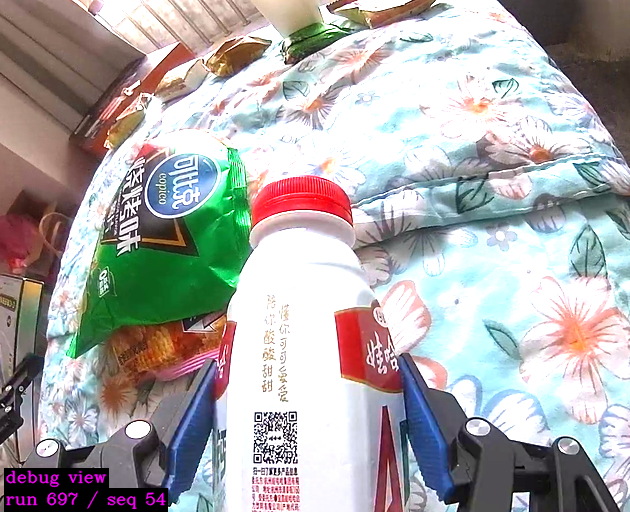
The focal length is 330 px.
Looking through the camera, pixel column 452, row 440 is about 71 mm away.
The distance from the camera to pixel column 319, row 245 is 108 mm.
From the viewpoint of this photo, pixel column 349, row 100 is 233 mm away.
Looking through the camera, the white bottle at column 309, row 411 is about 79 mm away.
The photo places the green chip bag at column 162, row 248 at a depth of 203 mm.
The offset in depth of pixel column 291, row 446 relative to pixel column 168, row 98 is -333 mm.
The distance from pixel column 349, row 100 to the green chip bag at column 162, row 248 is 171 mm.
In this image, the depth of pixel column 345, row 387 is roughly 82 mm.
